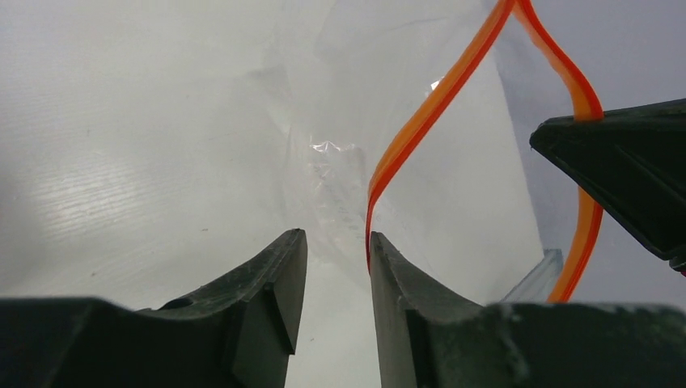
farther from viewpoint the spot at pixel [395, 200] vs the spot at pixel [270, 47] - The spot at pixel [395, 200]
greater camera distance (the spot at pixel [294, 251], the spot at pixel [408, 75]) - The spot at pixel [408, 75]
distance camera to the spot at pixel [227, 262] - 34.1cm
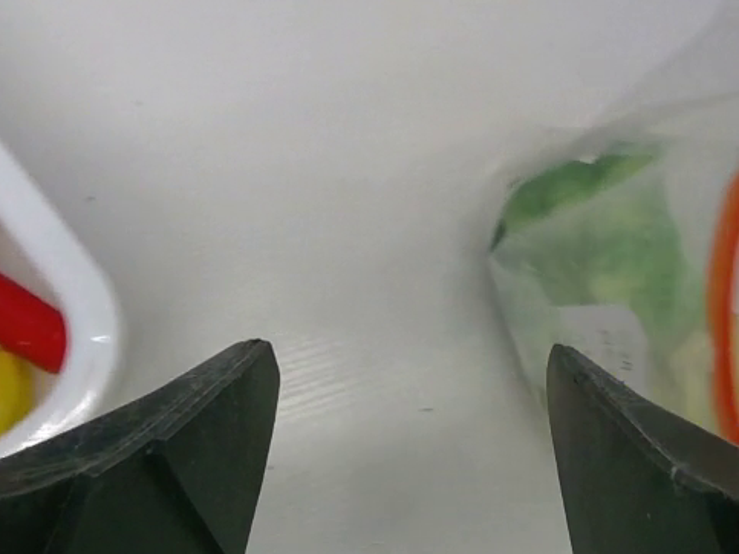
farther from viewpoint the spot at pixel [81, 208] vs the spot at pixel [167, 499] - The spot at pixel [81, 208]
greater camera distance (the spot at pixel [719, 420], the spot at pixel [406, 380]) - The spot at pixel [406, 380]
distance camera to the spot at pixel [331, 14] - 42.9cm
